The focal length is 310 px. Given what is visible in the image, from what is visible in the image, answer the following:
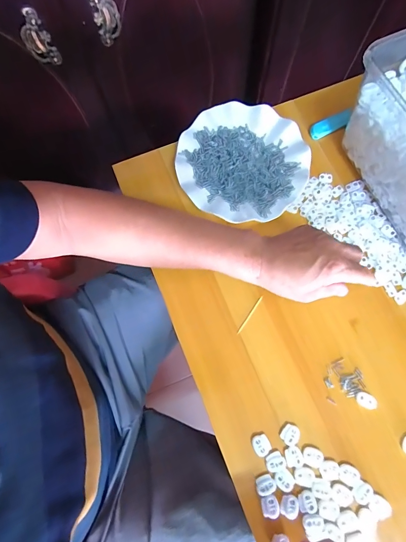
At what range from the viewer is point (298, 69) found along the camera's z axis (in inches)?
30.17

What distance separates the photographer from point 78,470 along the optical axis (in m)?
0.317

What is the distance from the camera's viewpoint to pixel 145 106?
77.4 cm

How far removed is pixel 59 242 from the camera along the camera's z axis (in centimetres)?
32.6

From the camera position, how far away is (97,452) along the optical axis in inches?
13.93

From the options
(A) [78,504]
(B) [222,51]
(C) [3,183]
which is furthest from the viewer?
(B) [222,51]

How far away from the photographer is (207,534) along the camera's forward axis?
0.396m

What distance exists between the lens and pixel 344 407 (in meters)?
0.369

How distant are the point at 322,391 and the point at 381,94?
0.361 metres

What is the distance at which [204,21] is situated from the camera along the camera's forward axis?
0.626 metres

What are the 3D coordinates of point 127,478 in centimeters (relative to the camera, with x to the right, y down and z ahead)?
(-10.5, 29.1, 42.8)

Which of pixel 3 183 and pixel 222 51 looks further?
pixel 222 51

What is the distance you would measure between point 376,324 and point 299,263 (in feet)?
0.479

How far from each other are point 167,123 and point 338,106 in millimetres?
467

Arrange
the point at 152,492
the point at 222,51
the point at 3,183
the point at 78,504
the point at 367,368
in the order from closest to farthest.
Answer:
the point at 3,183, the point at 78,504, the point at 367,368, the point at 152,492, the point at 222,51

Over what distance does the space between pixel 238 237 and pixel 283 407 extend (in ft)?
0.695

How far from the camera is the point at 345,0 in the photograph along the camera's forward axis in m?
0.627

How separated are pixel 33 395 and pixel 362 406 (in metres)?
0.360

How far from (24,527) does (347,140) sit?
1.802ft

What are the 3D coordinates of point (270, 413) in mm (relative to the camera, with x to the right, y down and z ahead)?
(81, 173, 372)

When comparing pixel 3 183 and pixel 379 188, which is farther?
pixel 379 188

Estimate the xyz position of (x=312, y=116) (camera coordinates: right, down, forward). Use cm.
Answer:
(17.9, -25.3, 51.0)

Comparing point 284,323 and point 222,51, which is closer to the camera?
point 284,323
